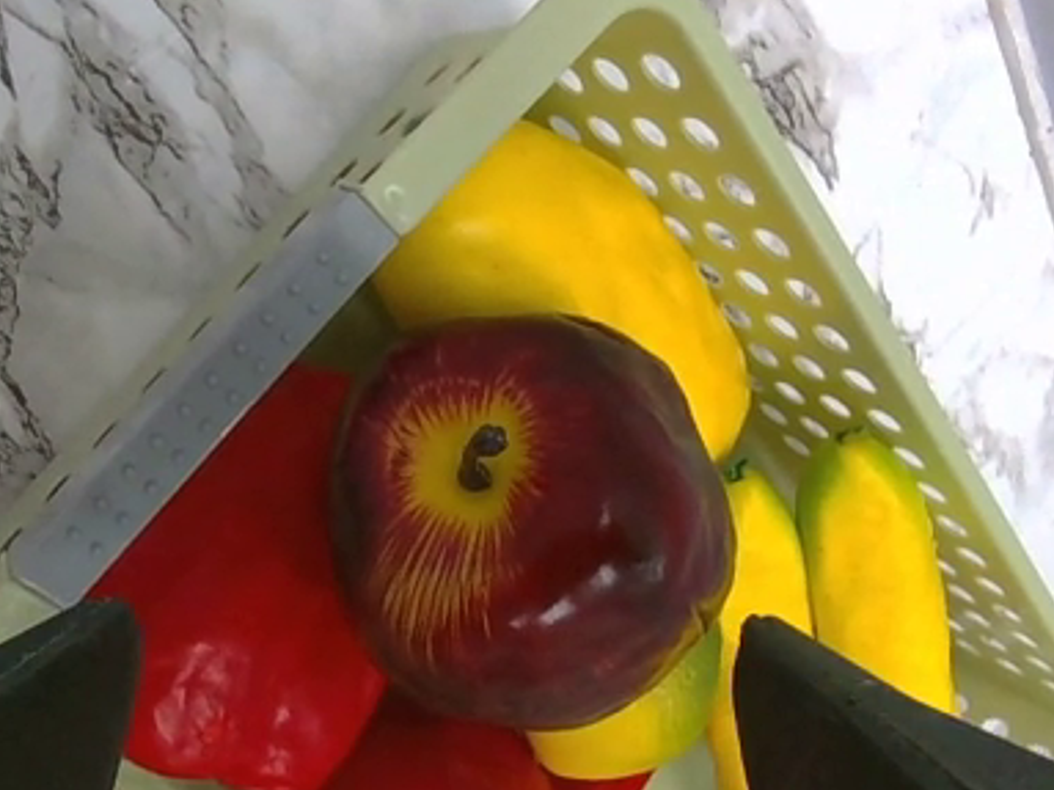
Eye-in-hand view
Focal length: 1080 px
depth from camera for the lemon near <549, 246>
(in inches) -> The lemon near <549, 246> sits about 8.4 inches away.
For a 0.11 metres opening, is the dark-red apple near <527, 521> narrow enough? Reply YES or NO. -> YES
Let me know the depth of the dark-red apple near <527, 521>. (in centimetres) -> The camera is 16.2 centimetres from the dark-red apple near <527, 521>.
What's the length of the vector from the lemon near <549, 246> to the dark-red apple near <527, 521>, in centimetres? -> My estimate is 7.4 centimetres.
